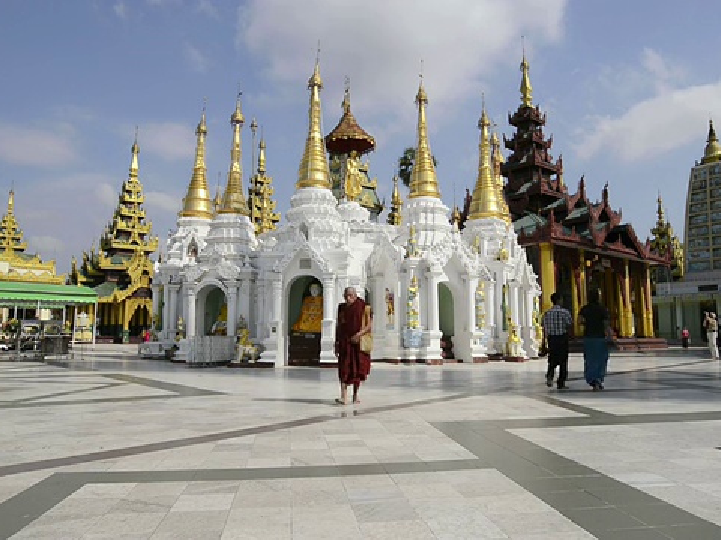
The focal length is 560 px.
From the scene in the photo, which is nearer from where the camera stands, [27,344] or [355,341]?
[355,341]

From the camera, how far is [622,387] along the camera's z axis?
34.0 feet

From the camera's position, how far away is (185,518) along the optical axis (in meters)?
3.17

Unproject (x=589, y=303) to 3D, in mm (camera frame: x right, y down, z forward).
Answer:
(4185, 617, 10201)

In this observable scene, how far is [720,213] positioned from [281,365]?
46.1 m

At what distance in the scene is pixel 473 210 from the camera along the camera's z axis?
24.8m

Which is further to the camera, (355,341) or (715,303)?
(715,303)

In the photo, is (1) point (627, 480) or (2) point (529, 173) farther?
(2) point (529, 173)

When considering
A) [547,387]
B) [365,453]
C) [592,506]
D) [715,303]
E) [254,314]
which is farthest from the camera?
[715,303]

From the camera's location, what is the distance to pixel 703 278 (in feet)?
151

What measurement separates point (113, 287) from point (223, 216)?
1198 inches

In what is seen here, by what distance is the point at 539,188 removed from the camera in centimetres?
3438

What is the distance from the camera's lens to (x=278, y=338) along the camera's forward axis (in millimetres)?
18257

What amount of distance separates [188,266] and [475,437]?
18.2 meters

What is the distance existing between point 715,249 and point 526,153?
76.6ft

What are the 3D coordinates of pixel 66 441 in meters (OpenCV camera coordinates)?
(-2.84, 1.66, 5.44)

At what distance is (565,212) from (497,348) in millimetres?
14519

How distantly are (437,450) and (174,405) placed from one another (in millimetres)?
4704

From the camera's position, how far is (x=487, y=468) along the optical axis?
4.28 metres

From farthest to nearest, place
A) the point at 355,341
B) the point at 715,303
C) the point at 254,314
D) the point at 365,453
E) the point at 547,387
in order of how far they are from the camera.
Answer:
the point at 715,303
the point at 254,314
the point at 547,387
the point at 355,341
the point at 365,453

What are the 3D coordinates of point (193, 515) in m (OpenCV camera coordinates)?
(-0.96, 1.41, 3.23)

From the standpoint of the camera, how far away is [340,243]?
19.5m

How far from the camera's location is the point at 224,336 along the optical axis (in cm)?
1988
